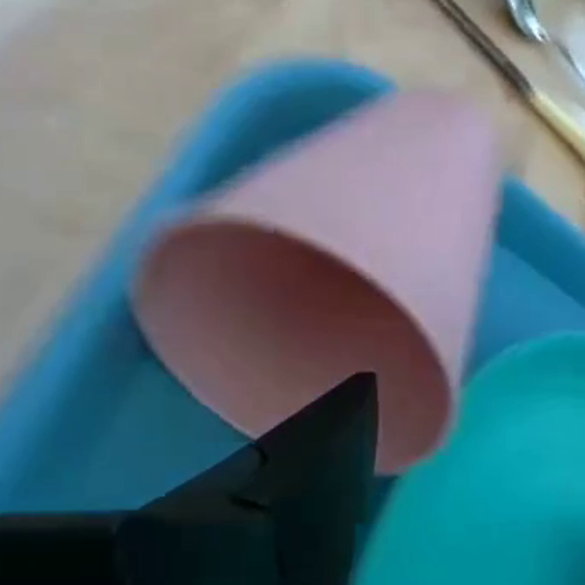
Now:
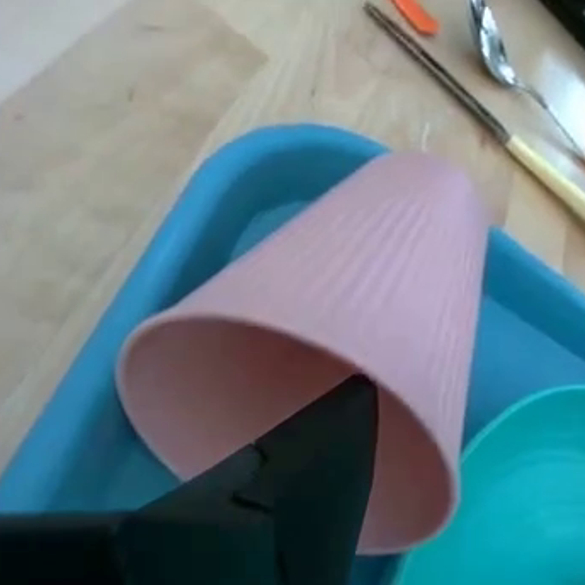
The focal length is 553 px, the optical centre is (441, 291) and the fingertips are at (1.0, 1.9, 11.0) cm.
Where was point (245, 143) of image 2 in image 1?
[264, 74]
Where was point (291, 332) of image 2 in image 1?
[315, 244]
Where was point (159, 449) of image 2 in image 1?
[168, 364]
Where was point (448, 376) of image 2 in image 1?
[455, 302]
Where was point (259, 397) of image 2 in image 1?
[276, 313]
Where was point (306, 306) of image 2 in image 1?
[328, 221]
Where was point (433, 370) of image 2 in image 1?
[441, 293]
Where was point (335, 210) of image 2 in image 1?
[355, 139]
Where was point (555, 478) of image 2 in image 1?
[555, 422]
